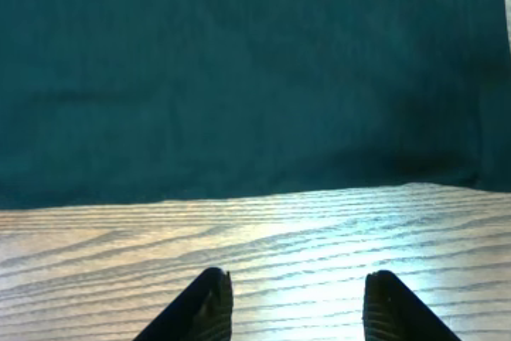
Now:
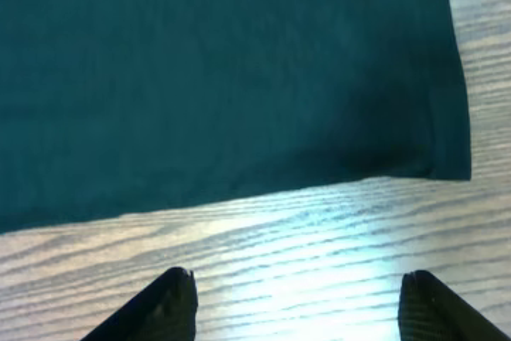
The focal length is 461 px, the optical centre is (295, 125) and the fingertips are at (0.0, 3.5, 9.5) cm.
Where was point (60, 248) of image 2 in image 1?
[112, 243]
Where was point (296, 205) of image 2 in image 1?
[344, 213]
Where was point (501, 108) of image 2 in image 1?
out of view
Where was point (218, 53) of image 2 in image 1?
[269, 51]
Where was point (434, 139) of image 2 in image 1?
[481, 148]
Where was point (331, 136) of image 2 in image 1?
[376, 139]
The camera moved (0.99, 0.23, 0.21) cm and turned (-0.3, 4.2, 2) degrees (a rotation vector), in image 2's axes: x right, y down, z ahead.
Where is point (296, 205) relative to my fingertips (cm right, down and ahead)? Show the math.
Match in image 1: (344, 213)
Lens distortion: small
Without the rotation = (344, 213) rotated by (0.3, -4.2, -2) degrees = (313, 209)
Disparity in x = 313 − 296 = 17 px
Pixels from centre = 313 − 295 = 18 px
Depth = (focal length × move right − pixels from centre × move ahead) / disparity = (461 × 0.99 − 18 × 0.21) / 17 = (456.39 − 3.78) / 17 = 452.61 / 17 = 26.6 cm
Right of the camera = (x − centre x) × depth / focal length = (296 − 295) × 26.6 / 461 = 0.1 cm
Down from the camera = (y − centre y) × depth / focal length = (205 − 125) × 26.6 / 461 = 4.6 cm
From the fingertips = (right, down, depth) − fingertips = (0.1, 4.6, 26.6) − (0.0, 3.5, 9.5) = (0.1, 1.1, 17.1) cm
Between the fingers? no
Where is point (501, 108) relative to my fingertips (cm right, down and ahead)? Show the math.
Match in image 1: out of view, so can't triangulate
Depth ≈ 23.8 cm
Right of the camera = (x − centre x) × depth / focal length = (501 − 295) × 23.8 / 461 = 10.6 cm
Down from the camera = (y − centre y) × depth / focal length = (108 − 125) × 23.8 / 461 = -0.9 cm
From the fingertips = (right, down, depth) − fingertips = (10.6, -0.9, 23.8) − (0.0, 3.5, 9.5) = (10.6, -4.4, 14.3) cm
Between the fingers? no
